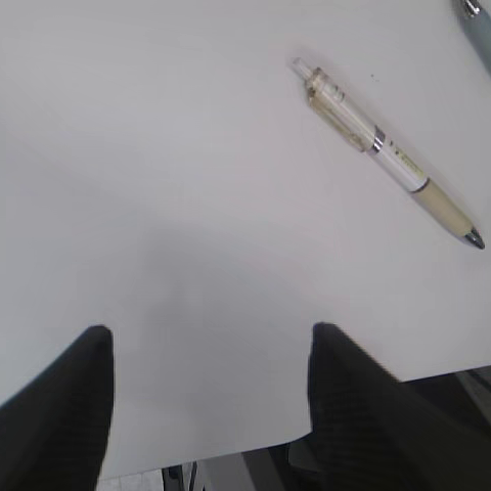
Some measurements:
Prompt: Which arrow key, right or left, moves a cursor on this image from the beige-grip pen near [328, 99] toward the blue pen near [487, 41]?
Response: Right.

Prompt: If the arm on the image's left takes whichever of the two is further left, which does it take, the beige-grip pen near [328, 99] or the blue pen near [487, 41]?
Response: The beige-grip pen.

